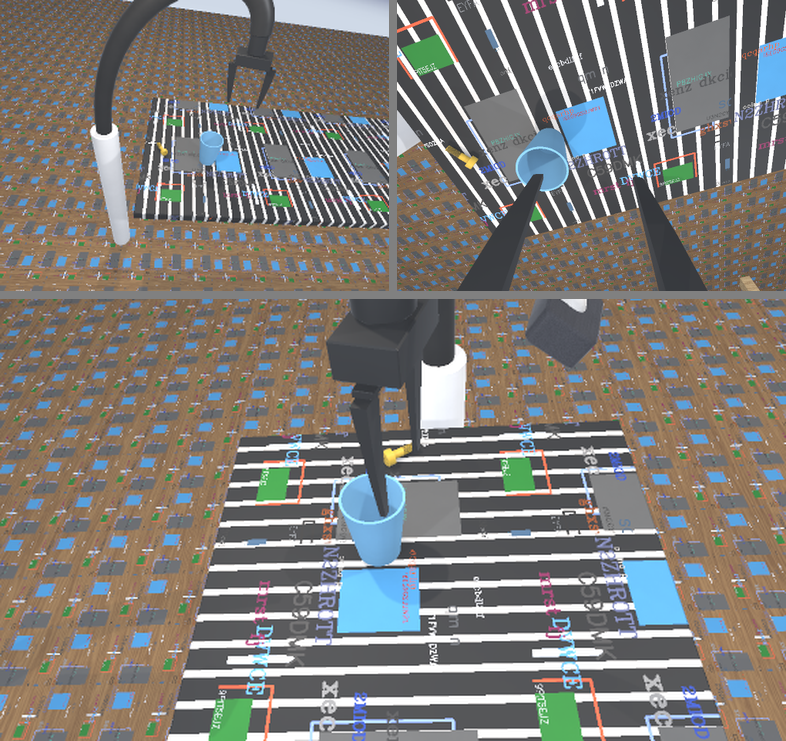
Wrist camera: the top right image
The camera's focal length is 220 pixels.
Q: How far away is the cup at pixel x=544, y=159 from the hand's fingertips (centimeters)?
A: About 21.0 cm.
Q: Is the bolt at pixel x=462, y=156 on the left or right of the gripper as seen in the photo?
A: Left.
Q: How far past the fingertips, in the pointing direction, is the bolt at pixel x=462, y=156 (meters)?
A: About 0.173 m.
